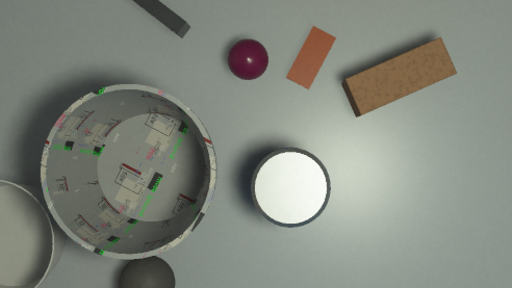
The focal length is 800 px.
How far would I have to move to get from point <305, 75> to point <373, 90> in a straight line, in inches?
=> 3.5
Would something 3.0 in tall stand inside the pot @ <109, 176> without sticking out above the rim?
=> Yes.
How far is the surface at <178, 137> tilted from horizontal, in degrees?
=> 0
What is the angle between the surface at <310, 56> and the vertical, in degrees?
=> 90
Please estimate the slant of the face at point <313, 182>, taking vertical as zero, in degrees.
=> 90
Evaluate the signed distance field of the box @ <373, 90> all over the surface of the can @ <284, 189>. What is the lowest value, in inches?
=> 2.4
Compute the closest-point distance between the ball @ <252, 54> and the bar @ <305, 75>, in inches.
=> 1.0
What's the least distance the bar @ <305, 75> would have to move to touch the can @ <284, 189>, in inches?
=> 2.5
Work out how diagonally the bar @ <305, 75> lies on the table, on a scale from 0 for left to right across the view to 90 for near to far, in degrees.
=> 62
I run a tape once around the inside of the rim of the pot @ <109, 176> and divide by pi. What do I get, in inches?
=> 5.8
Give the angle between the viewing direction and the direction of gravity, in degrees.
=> 2
